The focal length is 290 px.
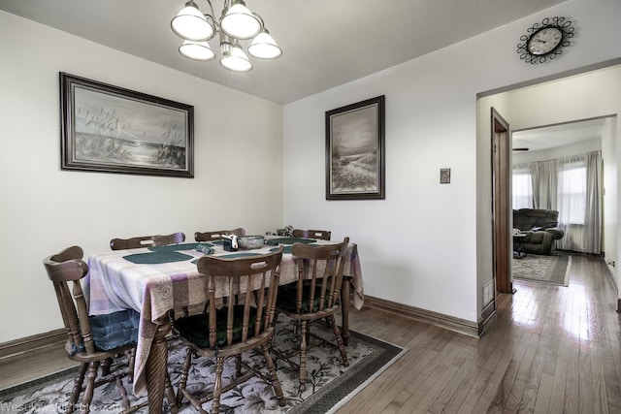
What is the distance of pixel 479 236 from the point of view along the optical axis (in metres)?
2.67

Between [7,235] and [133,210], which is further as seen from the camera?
[133,210]

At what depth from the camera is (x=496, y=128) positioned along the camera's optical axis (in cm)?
356

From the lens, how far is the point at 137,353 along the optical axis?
1310mm

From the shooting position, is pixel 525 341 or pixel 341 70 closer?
pixel 525 341

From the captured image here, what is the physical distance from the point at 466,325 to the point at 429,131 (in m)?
1.87

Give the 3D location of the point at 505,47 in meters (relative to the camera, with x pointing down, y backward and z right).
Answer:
(-1.34, -2.40, 1.63)

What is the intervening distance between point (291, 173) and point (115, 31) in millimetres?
2472

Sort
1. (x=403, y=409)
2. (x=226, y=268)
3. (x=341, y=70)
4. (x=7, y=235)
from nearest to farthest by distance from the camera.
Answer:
(x=226, y=268) → (x=403, y=409) → (x=7, y=235) → (x=341, y=70)

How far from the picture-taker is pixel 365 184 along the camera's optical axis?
11.1ft

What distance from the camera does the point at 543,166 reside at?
24.3ft

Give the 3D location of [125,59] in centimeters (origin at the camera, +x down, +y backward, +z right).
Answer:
(-144, -279, -180)

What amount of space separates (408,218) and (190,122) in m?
2.62

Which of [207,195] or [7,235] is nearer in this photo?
[7,235]

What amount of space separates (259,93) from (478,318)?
11.7ft

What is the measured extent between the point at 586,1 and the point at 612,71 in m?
1.87

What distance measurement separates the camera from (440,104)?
2.79 metres

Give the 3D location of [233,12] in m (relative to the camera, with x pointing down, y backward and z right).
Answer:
(-1.02, -1.50, -0.40)

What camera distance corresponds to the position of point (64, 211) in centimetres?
245

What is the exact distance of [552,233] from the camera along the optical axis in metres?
6.30

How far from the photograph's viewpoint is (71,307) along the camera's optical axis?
136cm

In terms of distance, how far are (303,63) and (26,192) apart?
106 inches

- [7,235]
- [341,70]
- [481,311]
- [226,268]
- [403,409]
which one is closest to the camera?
[226,268]
